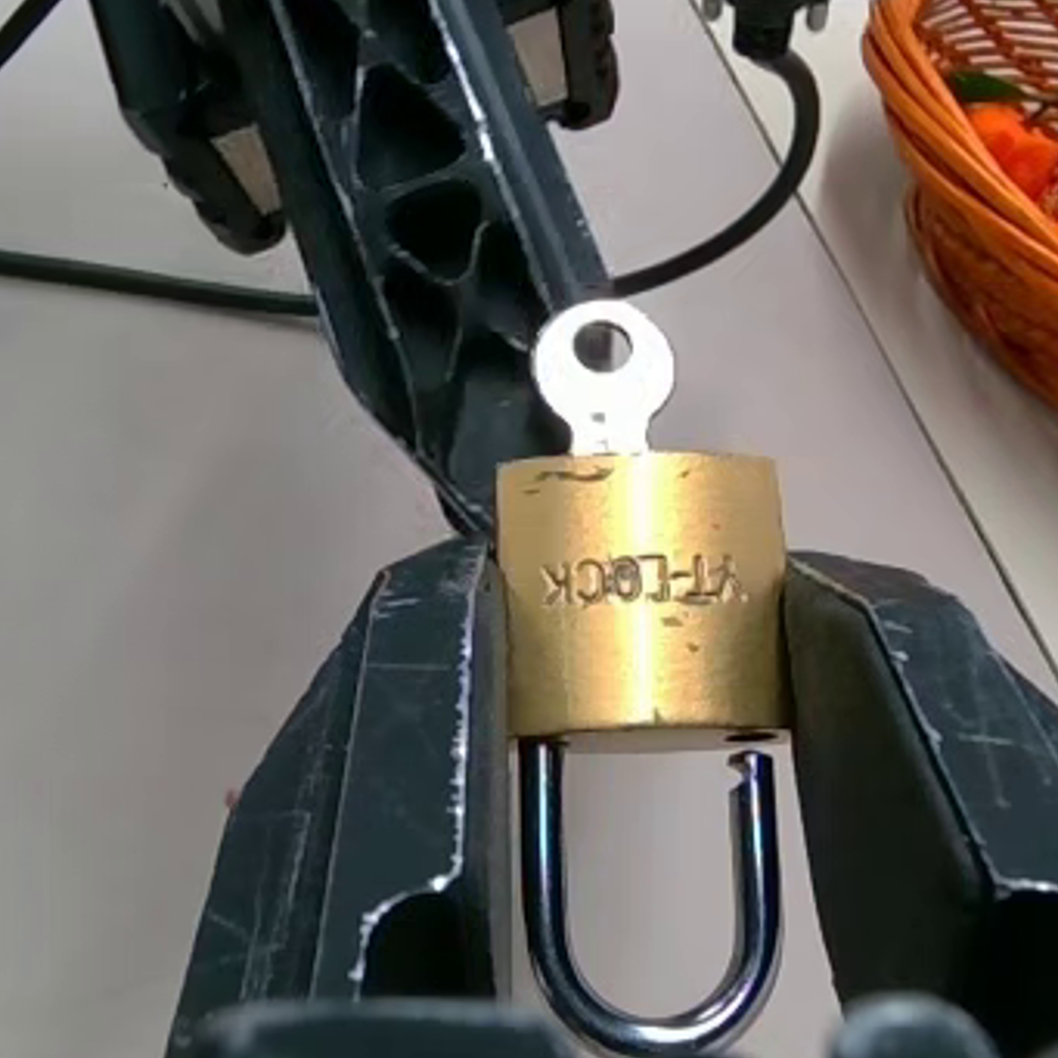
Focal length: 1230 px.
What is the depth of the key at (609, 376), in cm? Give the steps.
Actual span ≈ 1.2 cm
Endpoints: (535, 376), (674, 376)
Span in pixels = 674 − 535 = 139 px
Depth = focal length × actual span / span in pixels = 1230 × 1.2 / 139 = 10.6 cm
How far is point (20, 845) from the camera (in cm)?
21.4
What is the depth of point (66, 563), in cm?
24.9
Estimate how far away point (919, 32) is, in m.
0.441
